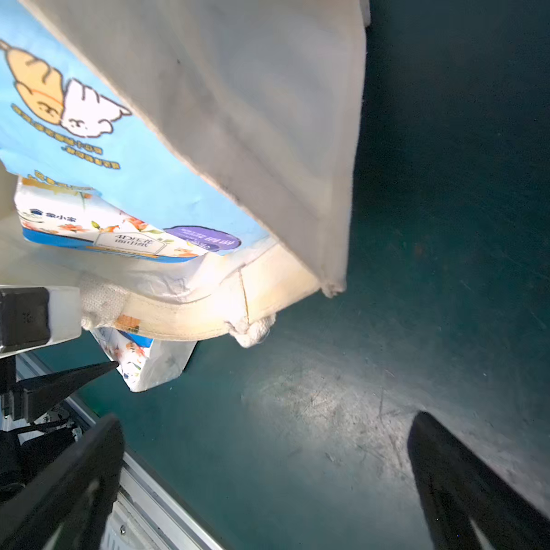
* **the purple circle at 207,239 relative offset (hand frame):** left: 29 millimetres, then up: 23 millimetres, then forward: 97 millimetres
